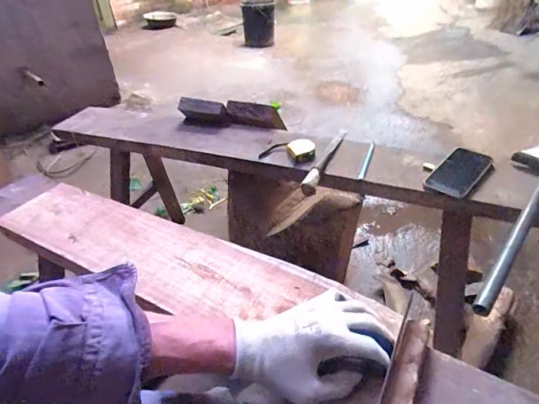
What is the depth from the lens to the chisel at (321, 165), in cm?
80.0
